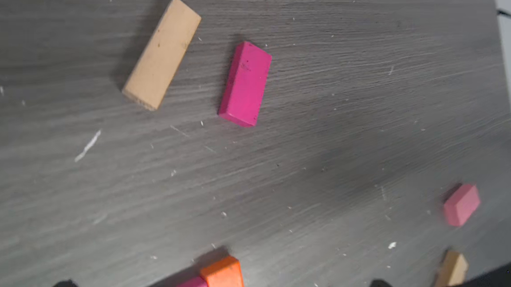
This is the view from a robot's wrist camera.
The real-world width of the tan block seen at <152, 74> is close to 2.5 cm.
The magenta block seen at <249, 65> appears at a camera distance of 24.0 cm.
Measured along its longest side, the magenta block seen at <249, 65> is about 6.2 cm.
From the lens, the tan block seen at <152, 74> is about 20.1 cm away.
